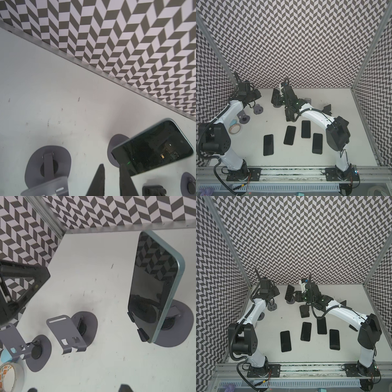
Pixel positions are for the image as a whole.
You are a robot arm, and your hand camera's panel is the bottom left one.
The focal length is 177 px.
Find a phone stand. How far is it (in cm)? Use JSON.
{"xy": [182, 325], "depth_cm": 30.0}
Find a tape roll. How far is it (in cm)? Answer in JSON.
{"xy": [6, 383], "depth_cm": 47.3}
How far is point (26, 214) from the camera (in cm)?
58.6
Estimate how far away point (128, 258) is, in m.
0.420
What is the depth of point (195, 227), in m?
0.376
